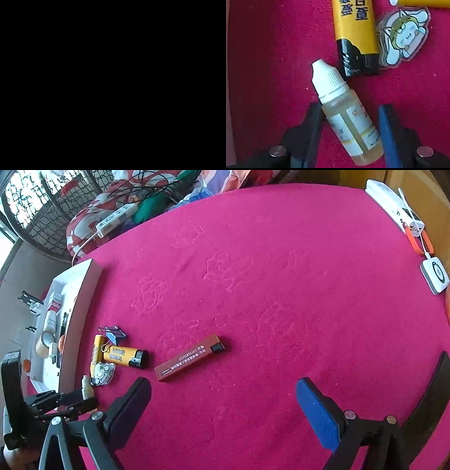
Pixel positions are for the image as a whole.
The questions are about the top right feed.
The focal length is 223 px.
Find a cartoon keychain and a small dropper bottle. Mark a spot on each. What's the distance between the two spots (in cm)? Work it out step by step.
Cartoon keychain: pixel (403, 37), depth ≈ 12.4 cm
Small dropper bottle: pixel (343, 106), depth ≈ 10.7 cm
Gap in the image plane ≈ 4.9 cm
Depth gap = 12.4 - 10.7 = 1.7 cm
Straight-line distance = √(gap in the image plane² + depth gap²) = √(4.9² + 1.7²) = 5.2 cm
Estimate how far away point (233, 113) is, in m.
0.113
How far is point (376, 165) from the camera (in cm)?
12.3
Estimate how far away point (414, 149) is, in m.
0.077
